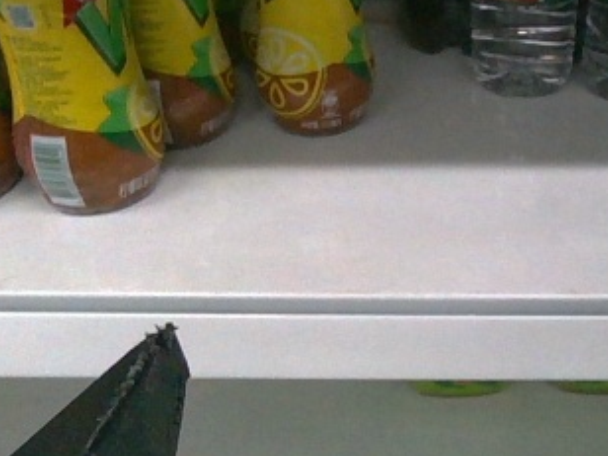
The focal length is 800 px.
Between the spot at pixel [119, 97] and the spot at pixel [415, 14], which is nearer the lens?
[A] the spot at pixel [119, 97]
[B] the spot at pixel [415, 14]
A
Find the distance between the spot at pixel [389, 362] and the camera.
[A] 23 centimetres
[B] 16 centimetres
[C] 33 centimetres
C
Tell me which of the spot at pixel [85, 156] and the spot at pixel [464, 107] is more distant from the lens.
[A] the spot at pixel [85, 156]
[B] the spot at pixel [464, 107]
B
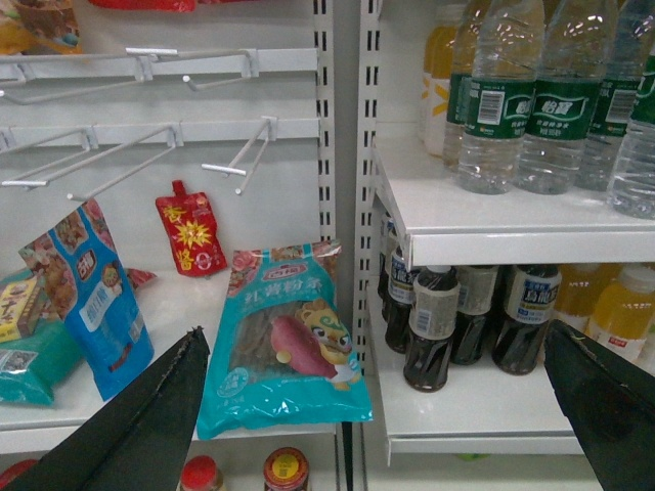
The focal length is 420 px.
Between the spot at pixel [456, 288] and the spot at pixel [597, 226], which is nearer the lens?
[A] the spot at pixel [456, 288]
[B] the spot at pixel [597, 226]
B
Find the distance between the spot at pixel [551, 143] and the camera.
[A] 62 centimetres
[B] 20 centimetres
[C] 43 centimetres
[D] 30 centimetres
C
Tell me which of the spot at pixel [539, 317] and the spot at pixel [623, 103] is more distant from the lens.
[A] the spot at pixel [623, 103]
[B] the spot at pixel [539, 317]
B
